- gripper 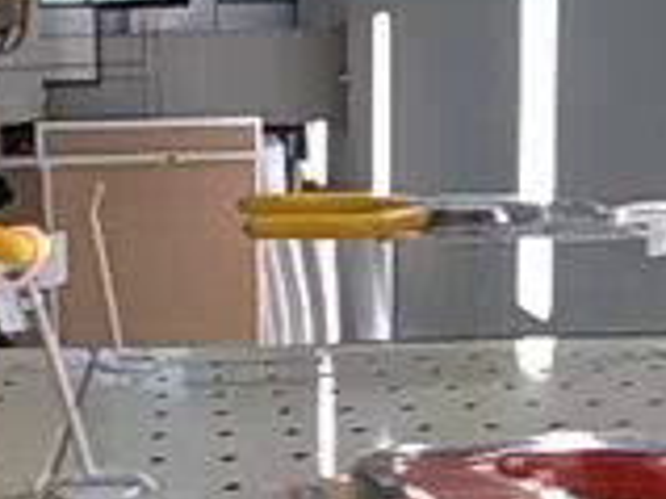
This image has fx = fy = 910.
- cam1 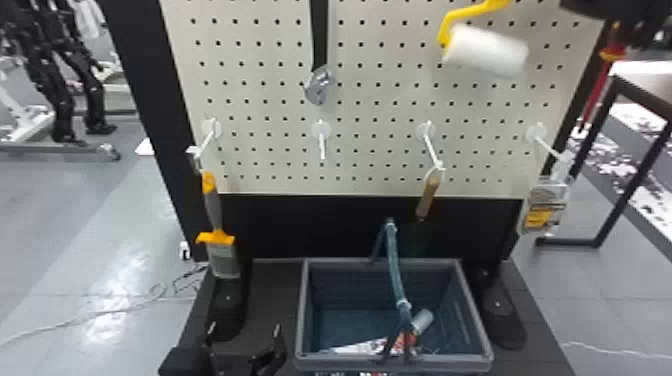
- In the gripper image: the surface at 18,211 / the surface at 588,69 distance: 206 centimeters
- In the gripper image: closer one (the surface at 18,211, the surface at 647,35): the surface at 647,35
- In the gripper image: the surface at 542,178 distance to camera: 310 centimeters
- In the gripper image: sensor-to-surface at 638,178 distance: 255 centimeters
